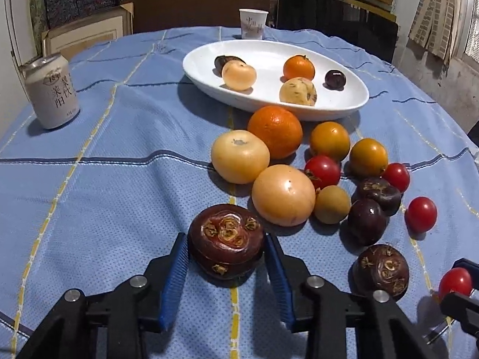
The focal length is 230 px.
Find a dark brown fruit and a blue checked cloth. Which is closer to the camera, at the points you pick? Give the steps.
Dark brown fruit: pixel (226, 235), depth: about 11.2 cm
Blue checked cloth: pixel (75, 205), depth: about 15.1 cm
Depths: 11.2 < 15.1
Answer: dark brown fruit
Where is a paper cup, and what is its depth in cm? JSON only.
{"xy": [252, 20], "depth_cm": 43.8}
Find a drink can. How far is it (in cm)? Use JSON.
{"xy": [50, 91], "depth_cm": 18.9}
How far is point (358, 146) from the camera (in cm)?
17.1
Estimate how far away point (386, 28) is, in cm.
103.1
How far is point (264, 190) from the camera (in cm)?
14.1
